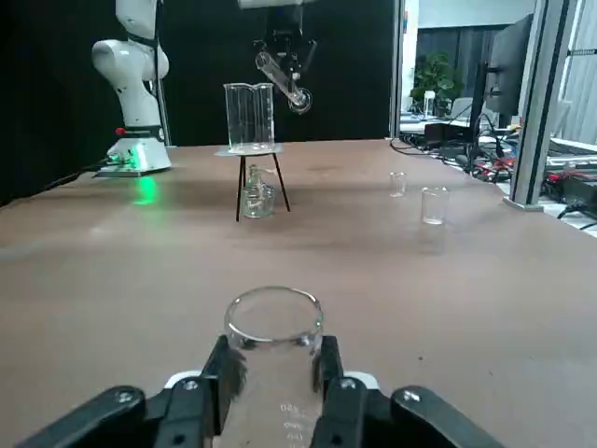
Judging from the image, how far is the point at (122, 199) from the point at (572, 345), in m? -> 0.903 metres
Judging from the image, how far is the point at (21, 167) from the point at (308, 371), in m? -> 1.092 metres
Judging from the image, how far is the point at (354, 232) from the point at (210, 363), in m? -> 0.514 metres
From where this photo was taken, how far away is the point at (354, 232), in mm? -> 621 millimetres
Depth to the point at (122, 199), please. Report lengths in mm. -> 888 millimetres
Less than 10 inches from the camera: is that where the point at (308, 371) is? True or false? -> true
